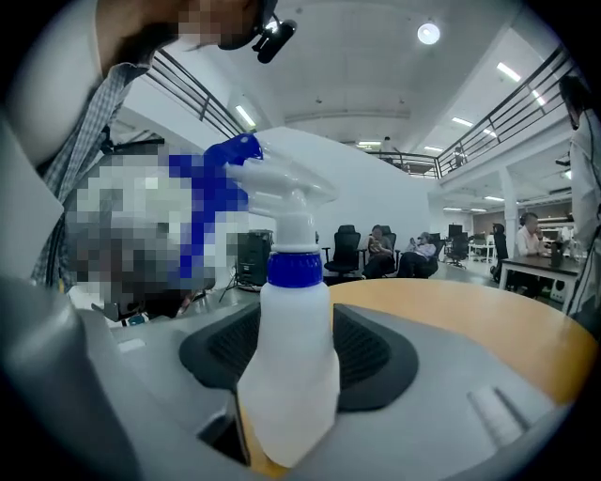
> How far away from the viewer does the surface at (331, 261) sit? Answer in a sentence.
I'd estimate 225cm.
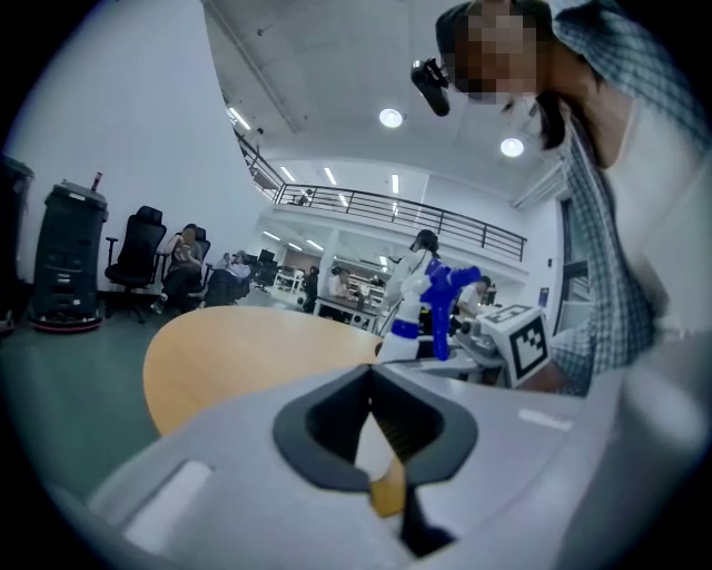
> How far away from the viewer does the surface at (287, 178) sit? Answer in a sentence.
I'd estimate 641cm.
